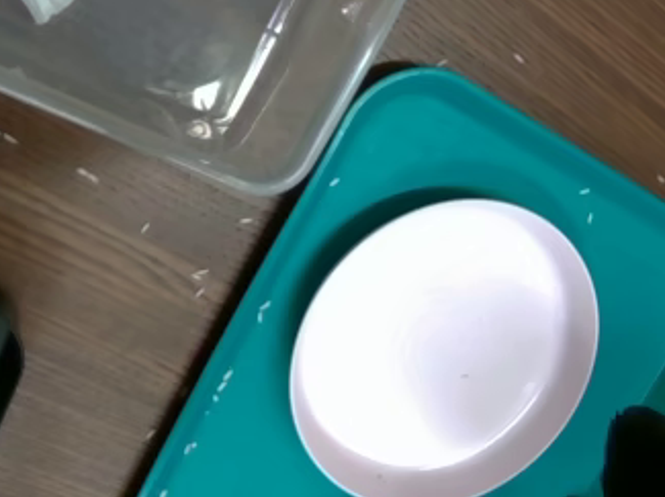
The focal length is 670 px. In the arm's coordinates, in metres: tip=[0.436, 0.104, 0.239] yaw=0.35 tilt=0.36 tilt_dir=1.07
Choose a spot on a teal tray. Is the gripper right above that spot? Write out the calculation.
Teal tray: pixel (436, 144)
Going straight down, the gripper lands at: (152, 158)
Error right in the image ≈ 0.149 m
Error up in the image ≈ 0.004 m
Image right, in the arm's axes = (cos(yaw), sin(yaw)) = (cos(0.35), sin(0.35)) = (0.939, 0.343)
Image up, in the arm's axes = (-sin(yaw), cos(yaw)) = (-0.343, 0.939)
Move = error right * image right + error up * image up = 0.149 * (0.939, 0.343) + 0.004 * (-0.343, 0.939) = (0.139, 0.055) m
New position = tip + move = (0.436, 0.104) + (0.139, 0.055) = (0.575, 0.159) m
Length of the move = sqrt(0.139^2 + 0.055^2) = 0.149 m
Lined up (within 0.02 m)? 0.149 >= 0.02, so no
